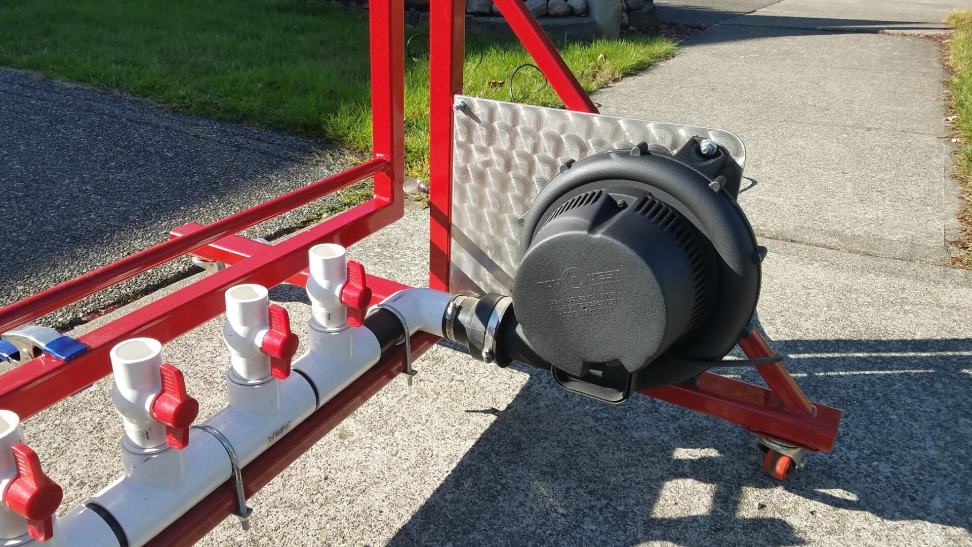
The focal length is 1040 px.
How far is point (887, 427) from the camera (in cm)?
149.1
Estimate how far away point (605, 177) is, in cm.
114.1
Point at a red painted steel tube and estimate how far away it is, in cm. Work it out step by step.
Position in the image: (287, 450)
Edges: (150, 546), (433, 336)
Size in the image = sqrt((433 - 150)^2 + (546 - 336)^2) = 352 px
Actual size ≈ 38.9 cm
Depth = focal length * actual size / size in the image = 1040 * 38.9 / 352 = 114.9 cm
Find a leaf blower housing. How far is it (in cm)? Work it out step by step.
Position in the image: (625, 273)
Edges: (479, 357), (739, 208)
Size in the image = sqrt((739 - 479)^2 + (357 - 208)^2) = 300 px
Actual size ≈ 31.7 cm
Depth = focal length * actual size / size in the image = 1040 * 31.7 / 300 = 109.9 cm
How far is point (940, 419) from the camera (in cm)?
151.1
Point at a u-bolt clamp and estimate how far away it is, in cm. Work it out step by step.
Position in the image: (236, 473)
Edges: (211, 425), (249, 529)
Size in the image = sqrt((249 - 211)^2 + (529 - 425)^2) = 111 px
Actual size ≈ 11.5 cm
Depth = focal length * actual size / size in the image = 1040 * 11.5 / 111 = 107.7 cm
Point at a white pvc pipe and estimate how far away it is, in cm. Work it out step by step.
Position in the image: (239, 424)
Edges: (64, 535), (446, 293)
Size in the image = sqrt((446 - 64)^2 + (535 - 293)^2) = 452 px
Actual size ≈ 47.5 cm
Depth = focal length * actual size / size in the image = 1040 * 47.5 / 452 = 109.3 cm
